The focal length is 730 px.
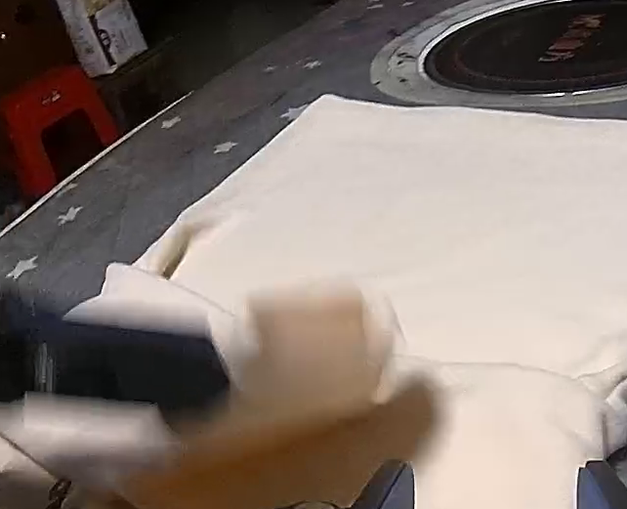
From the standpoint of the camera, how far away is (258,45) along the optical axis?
3578 mm

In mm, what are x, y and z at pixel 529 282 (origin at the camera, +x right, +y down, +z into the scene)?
(80, 10, 263)

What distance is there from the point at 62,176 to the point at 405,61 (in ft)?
5.59

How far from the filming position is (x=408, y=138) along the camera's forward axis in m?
0.41

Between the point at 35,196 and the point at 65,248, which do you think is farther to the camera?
the point at 35,196

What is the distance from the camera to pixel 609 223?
27.7cm

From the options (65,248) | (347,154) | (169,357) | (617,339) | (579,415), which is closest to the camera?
(169,357)

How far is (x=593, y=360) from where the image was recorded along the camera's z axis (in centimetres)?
21.6

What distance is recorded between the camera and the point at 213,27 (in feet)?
13.95

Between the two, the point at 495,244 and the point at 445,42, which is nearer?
the point at 495,244

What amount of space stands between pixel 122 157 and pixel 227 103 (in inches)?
3.87

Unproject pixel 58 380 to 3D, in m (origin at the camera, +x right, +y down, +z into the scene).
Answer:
(-0.047, 0.022, 0.126)

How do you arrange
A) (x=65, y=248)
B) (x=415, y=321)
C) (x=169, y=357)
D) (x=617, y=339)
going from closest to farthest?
(x=169, y=357) < (x=617, y=339) < (x=415, y=321) < (x=65, y=248)

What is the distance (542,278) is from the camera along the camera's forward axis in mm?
263

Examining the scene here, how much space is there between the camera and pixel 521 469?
18.5 cm

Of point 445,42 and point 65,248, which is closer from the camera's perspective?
point 65,248

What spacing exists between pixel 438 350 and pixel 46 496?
0.503 feet

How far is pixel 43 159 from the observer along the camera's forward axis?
199.0 centimetres

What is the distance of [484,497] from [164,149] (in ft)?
1.41

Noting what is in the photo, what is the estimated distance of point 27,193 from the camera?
2.00m

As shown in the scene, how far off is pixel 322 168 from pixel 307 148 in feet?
0.10

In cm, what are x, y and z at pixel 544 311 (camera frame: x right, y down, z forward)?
(8.1, 2.0, 24.7)

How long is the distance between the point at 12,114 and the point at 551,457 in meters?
2.04
